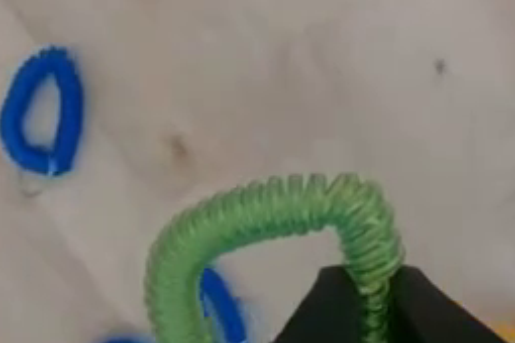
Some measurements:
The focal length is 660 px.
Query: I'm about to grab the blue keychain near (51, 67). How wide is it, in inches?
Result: Looks like 1.4 inches.
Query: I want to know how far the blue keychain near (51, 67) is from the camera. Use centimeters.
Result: It's roughly 30.3 centimeters from the lens.
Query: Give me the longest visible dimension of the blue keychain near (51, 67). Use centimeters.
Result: It measures roughly 6.0 centimeters.
